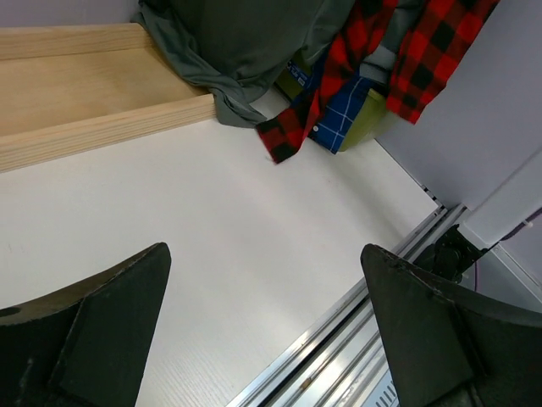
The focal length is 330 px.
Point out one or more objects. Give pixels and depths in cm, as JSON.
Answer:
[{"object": "yellow-green plastic tub", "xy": [371, 118], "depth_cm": 67.8}]

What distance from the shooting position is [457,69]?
0.717m

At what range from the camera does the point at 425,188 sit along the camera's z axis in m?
0.849

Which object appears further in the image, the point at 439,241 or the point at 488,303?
the point at 439,241

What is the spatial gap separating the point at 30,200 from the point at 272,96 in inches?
20.98

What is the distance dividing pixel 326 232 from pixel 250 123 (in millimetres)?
263

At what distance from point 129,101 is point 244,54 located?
0.232m

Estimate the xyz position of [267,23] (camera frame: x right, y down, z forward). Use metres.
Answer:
(-0.009, -0.316, 0.565)

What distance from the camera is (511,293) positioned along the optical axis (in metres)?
0.720

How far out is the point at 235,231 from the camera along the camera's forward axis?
0.543 m

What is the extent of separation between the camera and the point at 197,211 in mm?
535

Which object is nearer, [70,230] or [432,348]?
[432,348]

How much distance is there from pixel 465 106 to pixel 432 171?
177 millimetres

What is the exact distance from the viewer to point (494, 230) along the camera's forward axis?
486 mm

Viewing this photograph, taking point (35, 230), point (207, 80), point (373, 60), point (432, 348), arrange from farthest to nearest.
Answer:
1. point (207, 80)
2. point (373, 60)
3. point (35, 230)
4. point (432, 348)

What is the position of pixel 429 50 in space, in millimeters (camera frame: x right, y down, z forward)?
(252, -250, 523)

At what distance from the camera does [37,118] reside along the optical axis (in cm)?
51.2

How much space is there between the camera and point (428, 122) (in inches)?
31.54
